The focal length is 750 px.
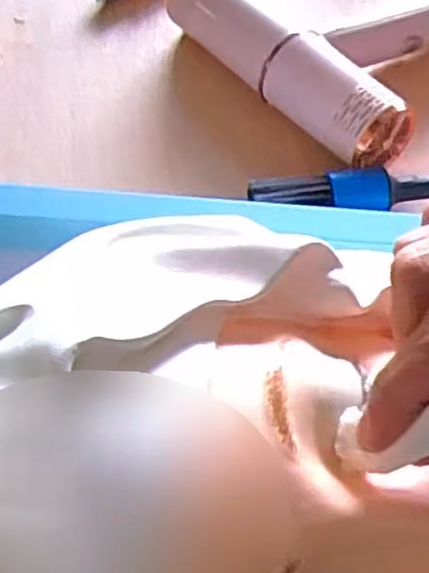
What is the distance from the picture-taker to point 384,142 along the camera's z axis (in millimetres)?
439

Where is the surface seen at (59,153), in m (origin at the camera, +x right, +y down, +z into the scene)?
(-0.099, -0.084, 0.484)

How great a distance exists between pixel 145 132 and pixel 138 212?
0.121 meters

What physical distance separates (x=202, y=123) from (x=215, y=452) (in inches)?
13.34

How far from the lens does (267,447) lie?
0.695 feet

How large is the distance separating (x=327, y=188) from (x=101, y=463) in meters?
0.255

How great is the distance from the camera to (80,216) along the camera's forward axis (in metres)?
0.394

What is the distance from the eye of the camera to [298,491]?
0.688 feet

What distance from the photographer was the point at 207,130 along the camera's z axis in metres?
0.512

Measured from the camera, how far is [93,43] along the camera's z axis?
53.9cm

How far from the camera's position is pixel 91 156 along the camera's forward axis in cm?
49.2

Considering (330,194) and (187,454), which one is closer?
(187,454)

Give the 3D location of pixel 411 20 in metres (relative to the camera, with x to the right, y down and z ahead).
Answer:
(0.130, -0.175, 0.494)

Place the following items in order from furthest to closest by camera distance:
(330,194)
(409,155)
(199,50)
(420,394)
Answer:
(199,50) → (409,155) → (330,194) → (420,394)

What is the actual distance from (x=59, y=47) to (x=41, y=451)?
0.393 meters

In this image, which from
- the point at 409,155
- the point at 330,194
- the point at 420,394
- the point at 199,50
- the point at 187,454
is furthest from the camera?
the point at 199,50

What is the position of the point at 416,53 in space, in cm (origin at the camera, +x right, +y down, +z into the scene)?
(13.8, -15.8, 51.1)

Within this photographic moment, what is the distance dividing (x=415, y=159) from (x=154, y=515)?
13.01 inches

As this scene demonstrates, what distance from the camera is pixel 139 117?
0.508 meters

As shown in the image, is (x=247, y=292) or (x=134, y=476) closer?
(x=134, y=476)

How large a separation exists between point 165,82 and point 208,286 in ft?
0.988

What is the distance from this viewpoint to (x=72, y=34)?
543 millimetres

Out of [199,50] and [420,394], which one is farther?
[199,50]
